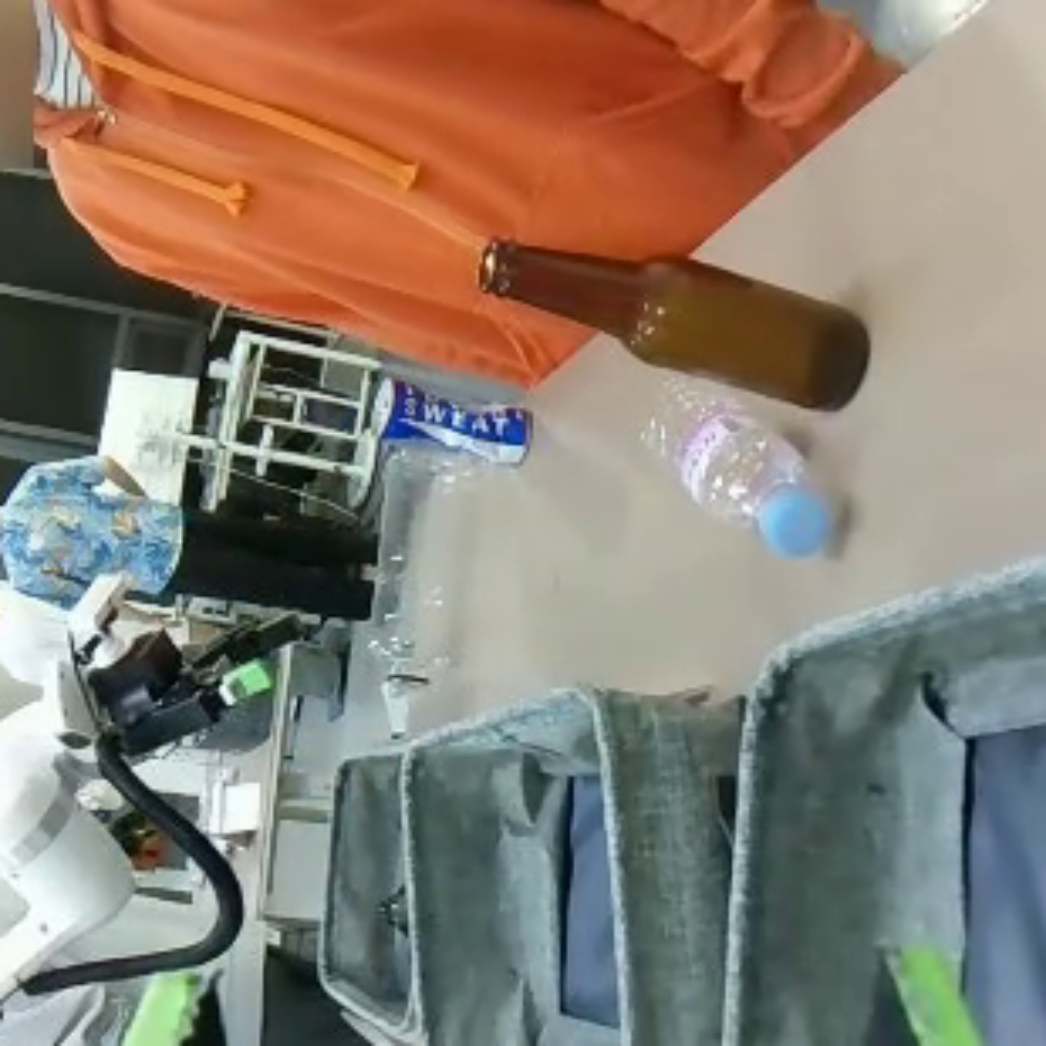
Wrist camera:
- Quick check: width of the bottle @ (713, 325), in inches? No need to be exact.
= 2
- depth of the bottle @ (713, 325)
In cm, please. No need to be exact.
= 54
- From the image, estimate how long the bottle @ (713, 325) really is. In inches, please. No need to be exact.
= 7
